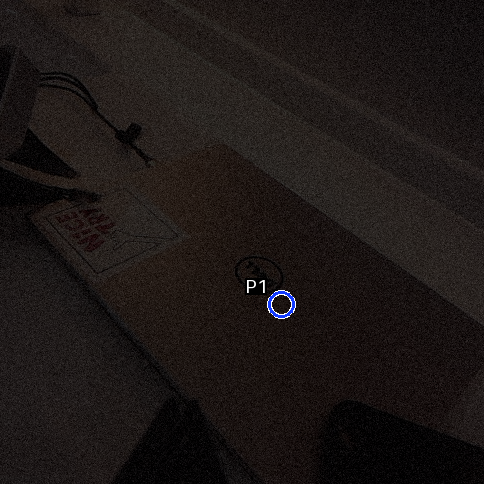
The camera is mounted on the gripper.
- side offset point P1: right by 4.6 cm
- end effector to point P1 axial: 21.0 cm
